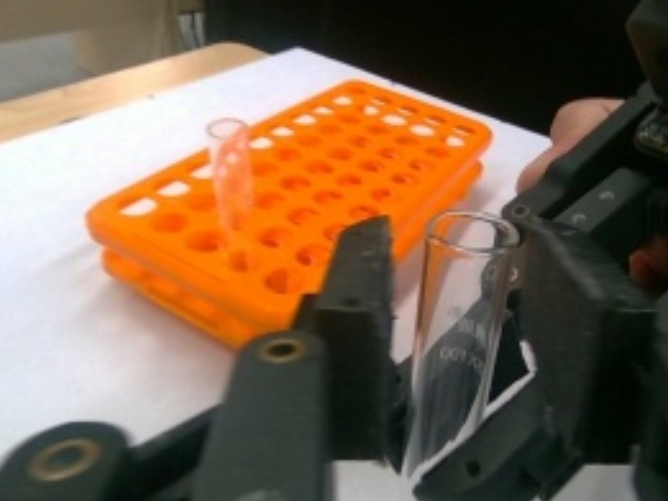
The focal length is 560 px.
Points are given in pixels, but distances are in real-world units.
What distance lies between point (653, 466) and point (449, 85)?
4.054ft

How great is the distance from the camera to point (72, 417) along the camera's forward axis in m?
0.25

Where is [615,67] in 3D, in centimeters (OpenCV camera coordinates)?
(51.1, -33.3, 95.4)

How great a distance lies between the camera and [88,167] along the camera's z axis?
39.8 cm

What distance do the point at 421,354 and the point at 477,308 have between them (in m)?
0.01

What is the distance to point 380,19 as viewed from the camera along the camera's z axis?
4.179ft

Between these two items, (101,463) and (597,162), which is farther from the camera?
(597,162)

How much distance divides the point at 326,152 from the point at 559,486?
0.872ft

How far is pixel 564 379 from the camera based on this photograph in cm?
7.7

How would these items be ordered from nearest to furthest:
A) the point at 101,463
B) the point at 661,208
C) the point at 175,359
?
the point at 101,463 < the point at 661,208 < the point at 175,359

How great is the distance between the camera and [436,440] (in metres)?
0.09

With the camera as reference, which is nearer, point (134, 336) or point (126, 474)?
point (126, 474)

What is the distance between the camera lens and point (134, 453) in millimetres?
66

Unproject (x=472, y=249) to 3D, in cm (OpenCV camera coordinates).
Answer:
(2.2, 0.0, 8.6)

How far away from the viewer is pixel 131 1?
1.72 meters

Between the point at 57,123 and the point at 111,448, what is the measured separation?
0.49 m

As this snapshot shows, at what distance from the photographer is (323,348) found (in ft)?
0.25

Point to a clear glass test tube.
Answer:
(469, 320)
